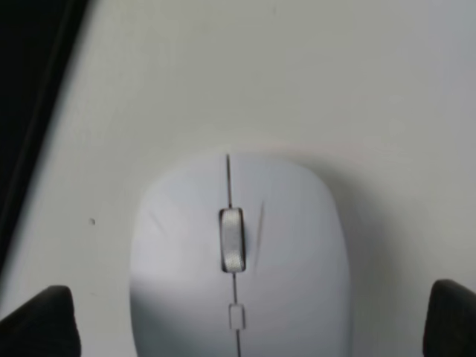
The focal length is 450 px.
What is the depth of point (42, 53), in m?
0.143
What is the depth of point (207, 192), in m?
0.124
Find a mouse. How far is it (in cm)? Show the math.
Location: (240, 273)
Edges: (131, 255), (346, 255)
Apparent span = 346 − 131 = 215 px
Real span ≈ 6.1 cm
Distance from the camera = focal length × real span ÷ apparent span = 450 × 6.1 ÷ 215 = 12.8 cm
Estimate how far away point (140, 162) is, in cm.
15.1
